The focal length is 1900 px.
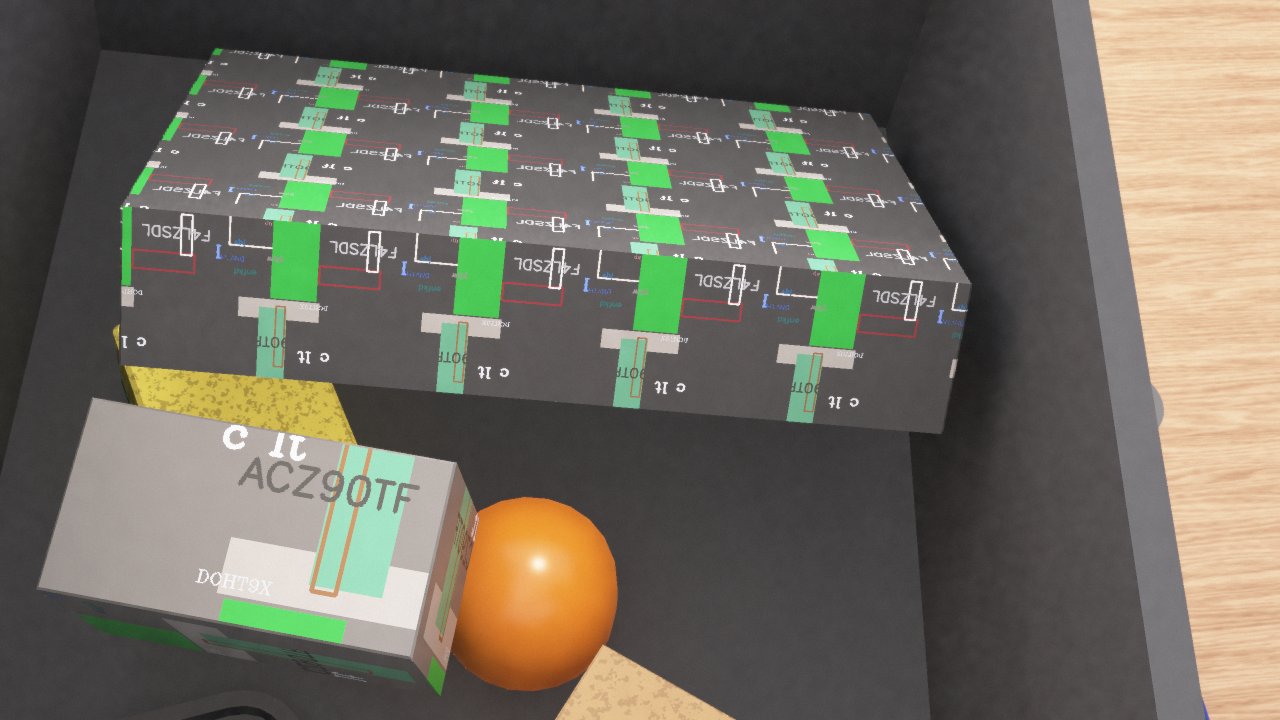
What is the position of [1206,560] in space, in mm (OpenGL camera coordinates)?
(563, -199, -1893)

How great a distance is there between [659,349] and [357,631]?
146 mm

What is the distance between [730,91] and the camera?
90.2 cm

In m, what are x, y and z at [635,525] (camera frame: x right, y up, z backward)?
(-0.002, -0.068, -0.781)

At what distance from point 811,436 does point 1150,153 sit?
1494 millimetres

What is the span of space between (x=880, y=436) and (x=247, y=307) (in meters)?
0.30

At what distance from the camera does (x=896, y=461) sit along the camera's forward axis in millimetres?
815

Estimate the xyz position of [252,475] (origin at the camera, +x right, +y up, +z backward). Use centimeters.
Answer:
(-12.7, -3.8, -62.3)

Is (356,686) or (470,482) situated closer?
(356,686)

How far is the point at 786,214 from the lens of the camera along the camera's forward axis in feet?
2.33

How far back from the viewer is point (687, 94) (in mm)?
904

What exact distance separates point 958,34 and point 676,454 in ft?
0.70

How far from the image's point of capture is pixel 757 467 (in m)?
0.80

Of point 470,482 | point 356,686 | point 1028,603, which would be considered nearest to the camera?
point 1028,603

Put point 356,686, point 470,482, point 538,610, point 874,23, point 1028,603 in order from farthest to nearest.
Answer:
point 874,23, point 470,482, point 356,686, point 538,610, point 1028,603

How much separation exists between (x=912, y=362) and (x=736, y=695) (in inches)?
6.24

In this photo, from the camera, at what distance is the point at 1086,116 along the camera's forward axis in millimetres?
642

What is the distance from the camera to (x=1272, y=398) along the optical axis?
2.02 metres

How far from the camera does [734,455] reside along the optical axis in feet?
2.64

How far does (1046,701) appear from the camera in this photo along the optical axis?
2.009ft

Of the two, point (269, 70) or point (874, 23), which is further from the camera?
point (874, 23)

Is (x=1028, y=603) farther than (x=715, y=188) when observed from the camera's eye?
No

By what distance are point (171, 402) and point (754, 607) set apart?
0.802 ft
